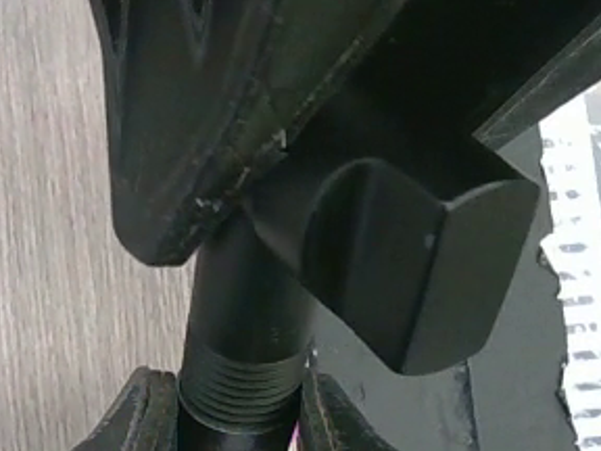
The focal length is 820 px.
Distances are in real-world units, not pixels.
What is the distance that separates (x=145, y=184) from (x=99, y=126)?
8.14 inches

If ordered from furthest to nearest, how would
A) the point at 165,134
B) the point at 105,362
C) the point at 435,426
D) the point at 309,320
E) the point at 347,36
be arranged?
the point at 435,426 > the point at 105,362 > the point at 309,320 > the point at 165,134 > the point at 347,36

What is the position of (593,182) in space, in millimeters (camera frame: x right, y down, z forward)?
(120, -17, 343)

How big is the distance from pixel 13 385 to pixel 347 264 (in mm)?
223

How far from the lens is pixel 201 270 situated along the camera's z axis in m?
0.119

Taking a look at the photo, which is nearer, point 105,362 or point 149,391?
point 149,391

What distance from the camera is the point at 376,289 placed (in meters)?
0.086

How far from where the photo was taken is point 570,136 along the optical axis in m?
0.345

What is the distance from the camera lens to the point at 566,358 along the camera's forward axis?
323 millimetres

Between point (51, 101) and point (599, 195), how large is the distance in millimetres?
221

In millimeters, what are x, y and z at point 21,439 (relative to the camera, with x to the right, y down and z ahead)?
(-97, 74, 276)

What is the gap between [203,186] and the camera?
0.094 m

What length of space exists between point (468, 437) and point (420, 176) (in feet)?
0.823

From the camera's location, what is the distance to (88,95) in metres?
0.305

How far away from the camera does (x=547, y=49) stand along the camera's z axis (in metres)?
0.092

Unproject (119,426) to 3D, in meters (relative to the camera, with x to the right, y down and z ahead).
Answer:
(-0.024, 0.027, 0.108)

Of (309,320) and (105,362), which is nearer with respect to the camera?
(309,320)

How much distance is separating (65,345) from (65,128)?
8.0cm

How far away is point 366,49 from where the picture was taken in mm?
79

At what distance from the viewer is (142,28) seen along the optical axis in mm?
100

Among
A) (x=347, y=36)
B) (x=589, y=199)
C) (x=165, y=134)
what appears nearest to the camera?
(x=347, y=36)

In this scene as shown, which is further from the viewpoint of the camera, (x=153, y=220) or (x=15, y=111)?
(x=15, y=111)
